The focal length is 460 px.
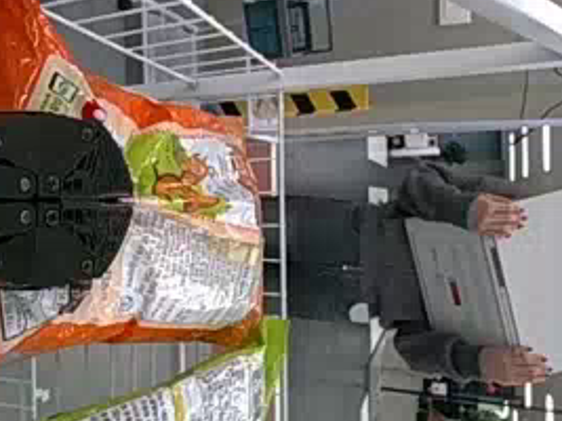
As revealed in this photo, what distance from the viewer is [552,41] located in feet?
0.834

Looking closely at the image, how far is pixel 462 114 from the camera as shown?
5.999 feet

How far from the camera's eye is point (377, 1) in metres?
1.900

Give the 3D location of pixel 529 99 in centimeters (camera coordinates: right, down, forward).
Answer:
(96.3, -42.9, 174.0)

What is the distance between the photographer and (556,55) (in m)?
0.290

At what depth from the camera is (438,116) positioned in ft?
6.089

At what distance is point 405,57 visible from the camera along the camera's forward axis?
1.061ft

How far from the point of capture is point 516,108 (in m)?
1.760

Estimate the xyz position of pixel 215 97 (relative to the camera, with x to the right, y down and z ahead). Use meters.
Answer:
(-0.055, -0.095, 0.382)

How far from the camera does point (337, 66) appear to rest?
0.342 metres

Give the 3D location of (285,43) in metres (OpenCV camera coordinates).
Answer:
(0.015, -0.570, 1.536)

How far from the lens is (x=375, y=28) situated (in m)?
1.906
